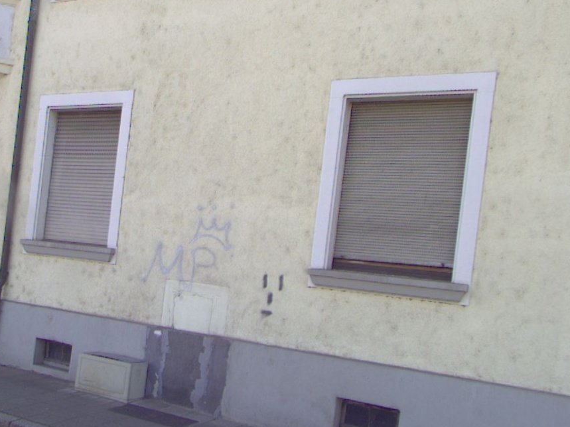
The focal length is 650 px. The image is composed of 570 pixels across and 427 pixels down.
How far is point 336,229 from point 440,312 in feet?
4.29

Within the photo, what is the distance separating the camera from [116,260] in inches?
309

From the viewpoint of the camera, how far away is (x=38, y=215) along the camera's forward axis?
8.44 meters

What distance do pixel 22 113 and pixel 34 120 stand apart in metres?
0.20

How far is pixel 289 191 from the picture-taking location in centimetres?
720

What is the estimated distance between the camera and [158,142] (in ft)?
25.8

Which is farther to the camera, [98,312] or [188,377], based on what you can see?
[98,312]

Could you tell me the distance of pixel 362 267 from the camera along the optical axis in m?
7.04

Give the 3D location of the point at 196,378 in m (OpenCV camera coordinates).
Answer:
(-0.98, 1.78, 7.19)

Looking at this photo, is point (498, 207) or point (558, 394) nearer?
point (558, 394)

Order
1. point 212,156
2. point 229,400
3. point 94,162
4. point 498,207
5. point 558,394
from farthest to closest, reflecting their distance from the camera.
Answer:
point 94,162
point 212,156
point 229,400
point 498,207
point 558,394

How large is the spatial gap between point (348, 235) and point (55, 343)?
159 inches

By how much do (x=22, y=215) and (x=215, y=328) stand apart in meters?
3.26

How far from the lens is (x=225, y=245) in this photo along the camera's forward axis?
7369 millimetres

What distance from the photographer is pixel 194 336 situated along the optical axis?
7314 millimetres

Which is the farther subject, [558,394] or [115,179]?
[115,179]

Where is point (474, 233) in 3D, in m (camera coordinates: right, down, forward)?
(1.71, 0.20, 6.54)

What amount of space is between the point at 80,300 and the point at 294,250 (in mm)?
2874

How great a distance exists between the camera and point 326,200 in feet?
23.2

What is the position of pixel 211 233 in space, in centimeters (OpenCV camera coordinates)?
(-84, 22, 748)

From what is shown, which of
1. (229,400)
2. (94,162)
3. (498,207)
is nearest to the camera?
(498,207)

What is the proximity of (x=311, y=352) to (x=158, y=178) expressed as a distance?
2705 mm

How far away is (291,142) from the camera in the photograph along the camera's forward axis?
23.9 feet
